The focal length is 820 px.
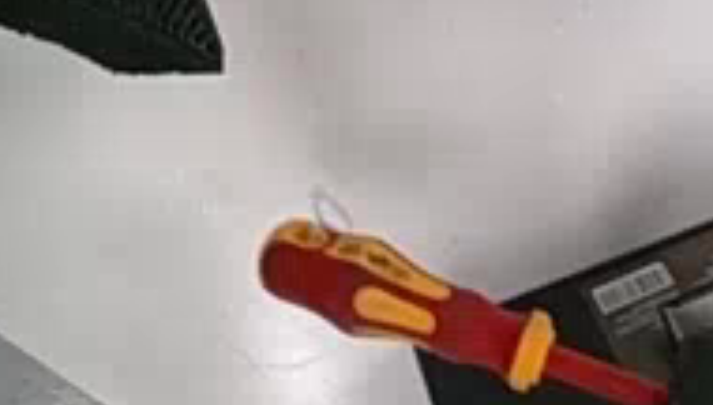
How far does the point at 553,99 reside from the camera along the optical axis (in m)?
0.366

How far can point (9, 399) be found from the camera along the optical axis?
72.81 inches

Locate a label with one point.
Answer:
(703, 264)

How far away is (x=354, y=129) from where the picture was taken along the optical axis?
349 millimetres

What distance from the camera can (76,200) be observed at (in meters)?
0.341

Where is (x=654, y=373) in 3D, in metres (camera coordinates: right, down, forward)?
(0.167, 0.096, 0.434)

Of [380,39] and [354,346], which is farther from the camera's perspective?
[354,346]

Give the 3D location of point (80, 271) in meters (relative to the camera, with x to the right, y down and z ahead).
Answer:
(-0.116, 0.031, 0.374)

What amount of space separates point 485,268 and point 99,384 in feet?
0.702

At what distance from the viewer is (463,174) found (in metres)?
0.390

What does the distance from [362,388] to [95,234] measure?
0.231 metres

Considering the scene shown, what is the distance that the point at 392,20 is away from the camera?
31.1 centimetres

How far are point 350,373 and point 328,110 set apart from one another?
22.6 centimetres

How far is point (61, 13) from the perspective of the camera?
15.7 centimetres

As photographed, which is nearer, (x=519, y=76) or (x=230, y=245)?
(x=519, y=76)

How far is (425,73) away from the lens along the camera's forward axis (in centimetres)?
33.6

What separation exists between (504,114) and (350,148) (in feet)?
0.232

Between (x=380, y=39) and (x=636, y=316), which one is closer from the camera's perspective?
(x=380, y=39)
